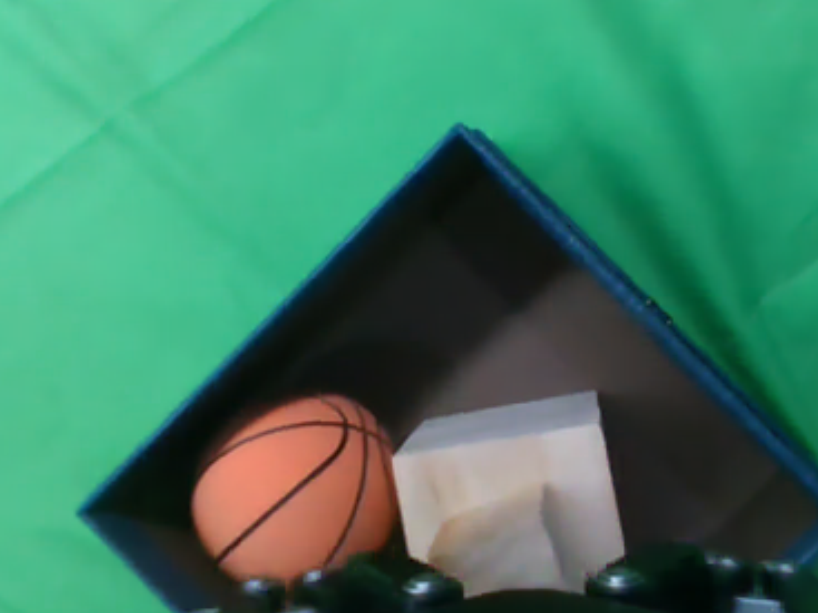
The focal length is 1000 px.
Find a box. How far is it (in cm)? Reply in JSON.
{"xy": [469, 310], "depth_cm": 33.1}
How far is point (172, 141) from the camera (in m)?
0.335
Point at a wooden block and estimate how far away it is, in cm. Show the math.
Location: (502, 466)
Endpoints: (404, 522), (611, 486)
Size in the image = √((611 − 404)² + (522 − 486)²) = 210 px
True size ≈ 5.6 cm
Distance from the camera = focal length × true size ÷ size in the image = 1000 × 5.6 ÷ 210 = 26.7 cm
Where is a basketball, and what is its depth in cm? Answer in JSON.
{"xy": [295, 491], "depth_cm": 27.5}
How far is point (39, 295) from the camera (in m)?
0.338
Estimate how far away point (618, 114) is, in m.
0.331
